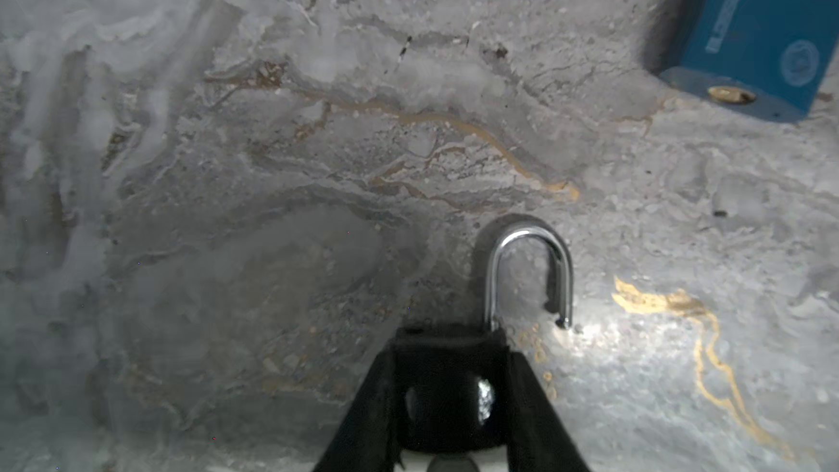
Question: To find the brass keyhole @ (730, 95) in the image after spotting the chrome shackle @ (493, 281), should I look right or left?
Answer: right

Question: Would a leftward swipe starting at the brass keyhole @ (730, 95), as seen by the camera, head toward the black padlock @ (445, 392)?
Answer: yes

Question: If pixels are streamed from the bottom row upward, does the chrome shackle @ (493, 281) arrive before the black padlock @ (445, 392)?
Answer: no

